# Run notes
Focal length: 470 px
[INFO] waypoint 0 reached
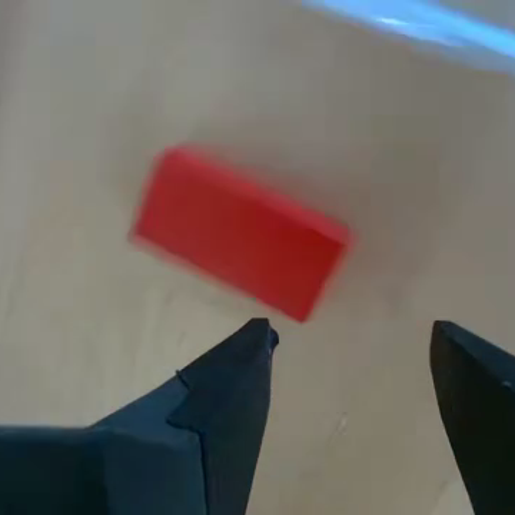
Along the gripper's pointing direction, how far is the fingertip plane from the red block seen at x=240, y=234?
37 millimeters
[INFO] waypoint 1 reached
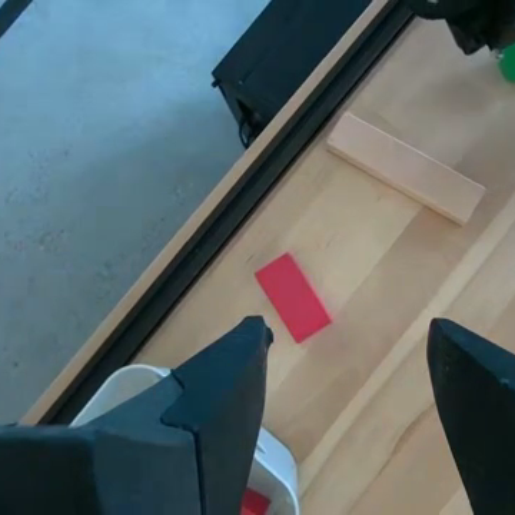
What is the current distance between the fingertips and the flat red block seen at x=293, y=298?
230 millimeters
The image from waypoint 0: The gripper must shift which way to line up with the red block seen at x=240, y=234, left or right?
left
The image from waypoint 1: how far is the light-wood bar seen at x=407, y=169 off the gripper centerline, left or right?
right: 65 millimeters
